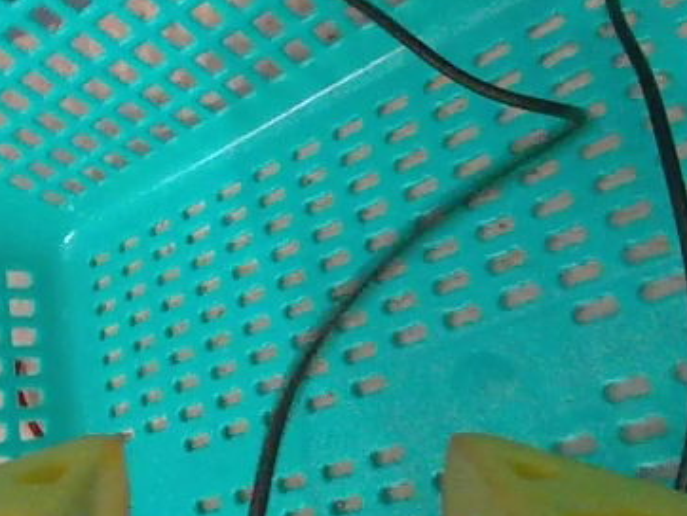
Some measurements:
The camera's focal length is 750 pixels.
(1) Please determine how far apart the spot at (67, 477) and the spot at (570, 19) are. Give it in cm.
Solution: 16.3 centimeters
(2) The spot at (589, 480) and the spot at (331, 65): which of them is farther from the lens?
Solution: the spot at (331, 65)
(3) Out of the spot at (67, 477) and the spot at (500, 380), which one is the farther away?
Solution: the spot at (500, 380)
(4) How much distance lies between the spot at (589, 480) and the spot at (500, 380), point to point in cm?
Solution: 10.5 centimeters
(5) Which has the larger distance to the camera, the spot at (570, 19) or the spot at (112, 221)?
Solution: the spot at (112, 221)
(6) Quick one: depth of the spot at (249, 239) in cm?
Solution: 23.1 centimeters
